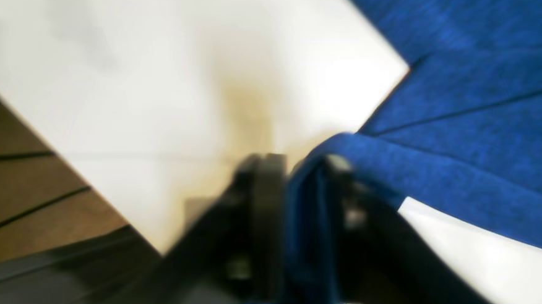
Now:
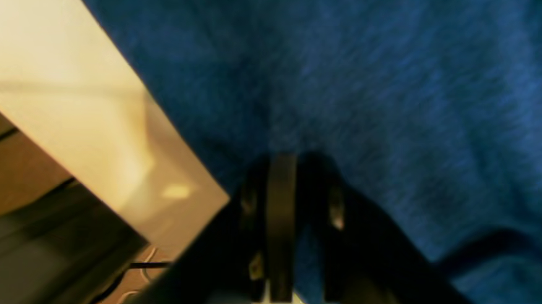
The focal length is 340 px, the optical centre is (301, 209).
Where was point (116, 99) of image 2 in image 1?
[137, 149]
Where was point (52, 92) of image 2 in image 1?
[96, 147]
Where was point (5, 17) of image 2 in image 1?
[74, 103]
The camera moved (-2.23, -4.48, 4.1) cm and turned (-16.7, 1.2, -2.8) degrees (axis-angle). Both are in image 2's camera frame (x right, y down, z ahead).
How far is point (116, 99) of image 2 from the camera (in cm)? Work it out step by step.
Same point in image 1: (137, 149)
Lens distortion: small
With the camera's turn undone = (137, 149) rotated by (16.7, -1.2, 2.8) degrees = (116, 27)
Disparity in y = 27 - 99 = -72 px
Pixels from centre = 27 - 209 = -182 px
Depth = (focal length · move down - pixels from centre · move ahead) / disparity = (340 · (-4.48) - (-182) · 4.1) / (-72) = (-1523.2 - (-746.2)) / (-72) = -777 / (-72) = 10.8 cm
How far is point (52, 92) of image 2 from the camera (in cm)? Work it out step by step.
Same point in image 1: (96, 147)
Lens distortion: small
With the camera's turn undone = (96, 147) rotated by (16.7, -1.2, 2.8) degrees = (69, 22)
Disparity in y = 22 - 92 = -70 px
Pixels from centre = 22 - 209 = -187 px
Depth = (focal length · move down - pixels from centre · move ahead) / disparity = (340 · (-4.48) - (-187) · 4.1) / (-70) = (-1523.2 - (-766.7)) / (-70) = -756.5 / (-70) = 10.8 cm
